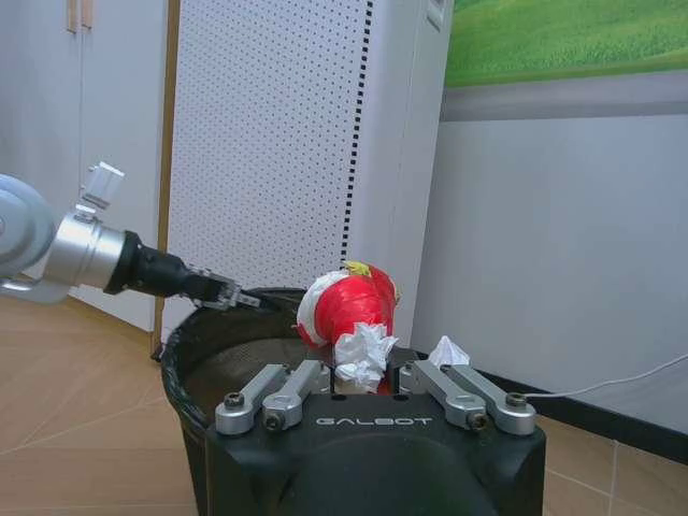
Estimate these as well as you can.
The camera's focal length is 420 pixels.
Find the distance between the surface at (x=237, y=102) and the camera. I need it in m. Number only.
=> 0.848
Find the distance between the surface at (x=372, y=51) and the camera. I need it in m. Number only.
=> 0.677
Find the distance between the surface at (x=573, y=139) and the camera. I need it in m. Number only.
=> 0.924
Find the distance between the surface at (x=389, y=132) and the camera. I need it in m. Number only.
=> 0.727
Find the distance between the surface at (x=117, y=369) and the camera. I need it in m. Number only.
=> 1.006
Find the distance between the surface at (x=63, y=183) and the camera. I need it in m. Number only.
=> 1.284
